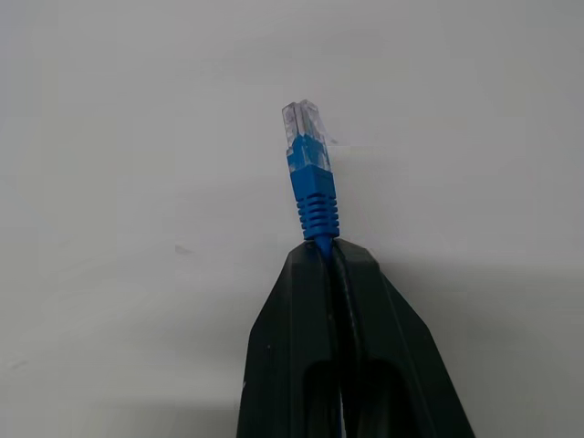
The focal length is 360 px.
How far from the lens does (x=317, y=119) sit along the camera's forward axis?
0.354 feet

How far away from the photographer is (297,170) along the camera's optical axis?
0.10 m

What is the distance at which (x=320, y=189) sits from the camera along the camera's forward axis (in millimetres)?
93

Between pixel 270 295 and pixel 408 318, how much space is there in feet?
0.09

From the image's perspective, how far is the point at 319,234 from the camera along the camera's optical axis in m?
0.09

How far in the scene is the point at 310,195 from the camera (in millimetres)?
93

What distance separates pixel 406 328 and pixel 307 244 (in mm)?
34

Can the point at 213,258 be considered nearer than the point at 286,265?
No

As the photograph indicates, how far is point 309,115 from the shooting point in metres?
0.10

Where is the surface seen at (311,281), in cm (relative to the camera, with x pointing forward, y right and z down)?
(7.3, 0.5, 1.3)

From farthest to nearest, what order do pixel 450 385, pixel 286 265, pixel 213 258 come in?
pixel 213 258 → pixel 286 265 → pixel 450 385

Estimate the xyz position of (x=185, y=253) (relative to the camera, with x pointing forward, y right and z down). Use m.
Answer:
(0.120, -0.034, 0.011)

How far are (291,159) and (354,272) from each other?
4.0 cm

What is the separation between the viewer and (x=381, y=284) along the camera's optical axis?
7.1 cm

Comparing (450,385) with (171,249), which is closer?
(450,385)

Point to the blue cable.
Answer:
(312, 187)

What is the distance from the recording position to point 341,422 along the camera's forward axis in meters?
0.07
